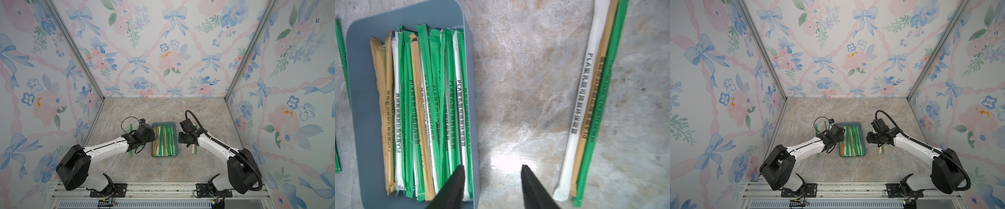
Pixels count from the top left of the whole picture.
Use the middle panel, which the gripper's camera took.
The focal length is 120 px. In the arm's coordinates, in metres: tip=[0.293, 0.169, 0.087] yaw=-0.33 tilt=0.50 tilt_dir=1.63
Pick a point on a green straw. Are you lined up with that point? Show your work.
Green straw: at (599, 104)
Spot straight below the gripper: (508, 142)
Error right in the image: about 0.106 m
Error up in the image: about 0.051 m
Image right, in the arm's axes = (cos(yaw), sin(yaw)) = (cos(-0.33), sin(-0.33)) = (0.946, -0.324)
Image up, in the arm's axes = (-sin(yaw), cos(yaw)) = (0.324, 0.946)
Move = error right * image right + error up * image up = 0.106 * (0.946, -0.324) + 0.051 * (0.324, 0.946) = (0.117, 0.014) m
Goal = tip + move = (0.293, 0.169) + (0.117, 0.014) = (0.410, 0.183) m
Distance to move = sqrt(0.117^2 + 0.014^2) = 0.118 m
Lined up (within 0.02 m)? 0.118 >= 0.02, so no
